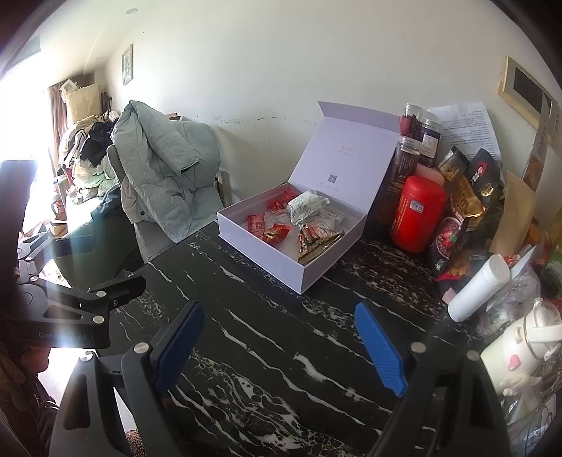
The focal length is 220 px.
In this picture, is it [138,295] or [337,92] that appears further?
[337,92]

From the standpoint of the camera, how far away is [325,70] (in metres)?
0.510

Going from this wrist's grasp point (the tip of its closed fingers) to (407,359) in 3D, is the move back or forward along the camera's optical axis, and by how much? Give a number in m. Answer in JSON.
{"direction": "back", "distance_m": 0.064}

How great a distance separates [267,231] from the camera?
0.429m

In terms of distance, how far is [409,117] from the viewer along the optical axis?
1.346ft

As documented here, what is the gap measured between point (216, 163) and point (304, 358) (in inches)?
36.45

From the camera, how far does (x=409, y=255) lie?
0.420m

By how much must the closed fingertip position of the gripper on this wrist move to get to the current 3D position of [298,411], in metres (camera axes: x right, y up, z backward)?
(0.021, -0.162, -0.069)

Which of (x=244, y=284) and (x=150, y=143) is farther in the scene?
(x=150, y=143)

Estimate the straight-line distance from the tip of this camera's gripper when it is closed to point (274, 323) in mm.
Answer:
188

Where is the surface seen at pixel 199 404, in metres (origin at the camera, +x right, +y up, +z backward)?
(-0.097, -0.196, -0.196)

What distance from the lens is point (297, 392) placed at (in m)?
0.218

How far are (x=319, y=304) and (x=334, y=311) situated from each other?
0.085 feet

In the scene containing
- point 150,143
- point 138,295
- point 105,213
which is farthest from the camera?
point 105,213

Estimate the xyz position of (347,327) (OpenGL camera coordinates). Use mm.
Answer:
(102, -124, -293)

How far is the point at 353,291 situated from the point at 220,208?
80.5 centimetres

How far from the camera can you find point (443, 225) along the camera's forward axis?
37.1cm

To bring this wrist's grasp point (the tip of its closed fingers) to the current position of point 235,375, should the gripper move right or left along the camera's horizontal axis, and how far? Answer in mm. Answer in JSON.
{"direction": "left", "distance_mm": 56}

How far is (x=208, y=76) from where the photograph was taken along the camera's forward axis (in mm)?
764

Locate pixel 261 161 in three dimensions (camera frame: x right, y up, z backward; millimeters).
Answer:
(-76, 345, -864)

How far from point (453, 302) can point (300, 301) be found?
0.291 meters

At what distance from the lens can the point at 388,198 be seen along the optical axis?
459 mm

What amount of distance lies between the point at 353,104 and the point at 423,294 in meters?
0.556

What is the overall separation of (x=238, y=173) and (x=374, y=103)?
2.242 feet

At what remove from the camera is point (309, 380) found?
9.10 inches

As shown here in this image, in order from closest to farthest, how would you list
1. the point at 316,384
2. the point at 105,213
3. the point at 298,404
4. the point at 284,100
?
the point at 298,404 → the point at 316,384 → the point at 284,100 → the point at 105,213

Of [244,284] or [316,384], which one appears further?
[244,284]
